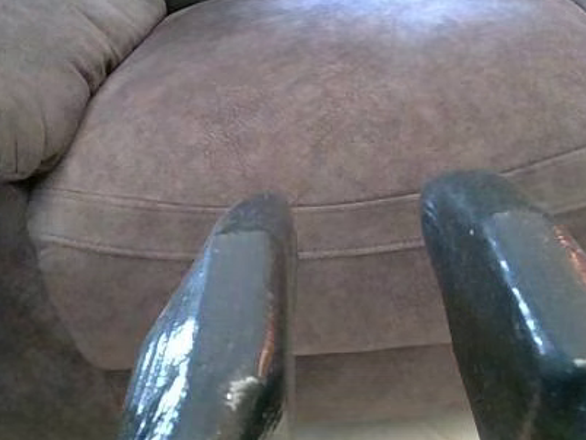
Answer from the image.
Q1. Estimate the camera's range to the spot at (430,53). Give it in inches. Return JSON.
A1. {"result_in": 18.4}

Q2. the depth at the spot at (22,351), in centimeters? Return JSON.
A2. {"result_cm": 51.6}

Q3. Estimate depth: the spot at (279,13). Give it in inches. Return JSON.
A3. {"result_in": 22.8}

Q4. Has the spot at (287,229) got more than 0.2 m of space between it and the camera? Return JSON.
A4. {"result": false}

